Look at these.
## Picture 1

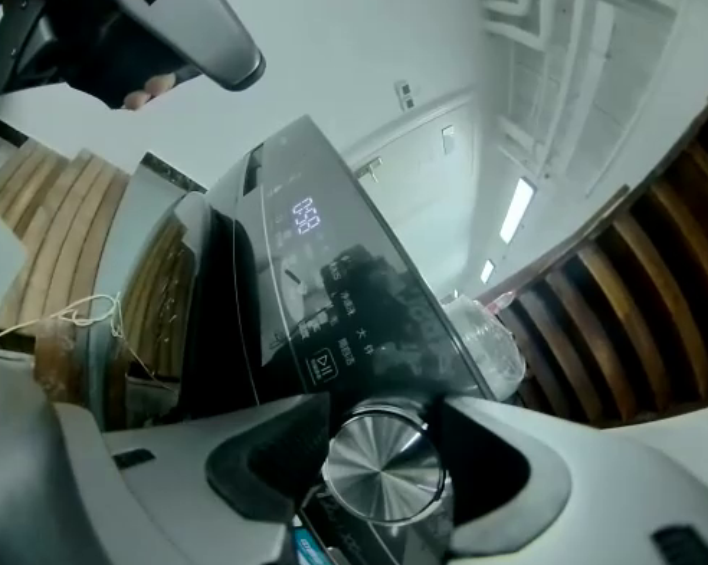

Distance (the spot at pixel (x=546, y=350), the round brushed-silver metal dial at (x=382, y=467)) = 1.92 m.
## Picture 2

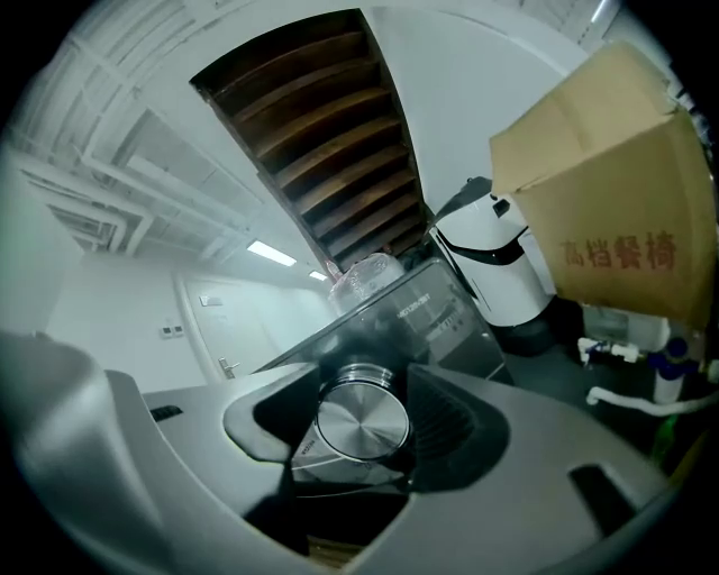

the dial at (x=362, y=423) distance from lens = 0.08 m.
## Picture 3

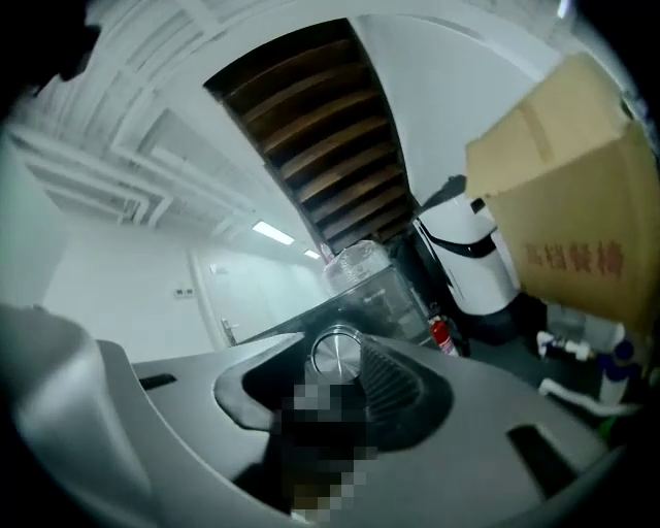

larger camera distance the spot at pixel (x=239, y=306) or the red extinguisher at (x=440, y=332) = The spot at pixel (x=239, y=306).
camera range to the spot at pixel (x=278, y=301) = 2.63 m.
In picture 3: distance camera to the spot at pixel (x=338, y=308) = 0.18 m.
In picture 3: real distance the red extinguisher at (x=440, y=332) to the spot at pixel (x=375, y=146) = 1.70 m.
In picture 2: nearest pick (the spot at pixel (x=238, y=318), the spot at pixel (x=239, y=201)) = The spot at pixel (x=239, y=201).
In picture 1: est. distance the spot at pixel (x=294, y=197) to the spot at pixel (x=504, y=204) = 3.21 m.
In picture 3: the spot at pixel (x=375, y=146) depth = 1.34 m.
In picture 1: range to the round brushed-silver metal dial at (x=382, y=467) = 0.07 m.
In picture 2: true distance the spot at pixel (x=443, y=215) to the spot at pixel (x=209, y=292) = 2.30 m.
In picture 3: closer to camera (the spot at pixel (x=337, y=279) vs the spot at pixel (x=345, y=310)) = The spot at pixel (x=345, y=310).
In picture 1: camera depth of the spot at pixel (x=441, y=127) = 1.44 m.
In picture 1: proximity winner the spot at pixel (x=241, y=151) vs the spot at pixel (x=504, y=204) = The spot at pixel (x=241, y=151).
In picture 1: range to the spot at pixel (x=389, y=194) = 1.91 m.
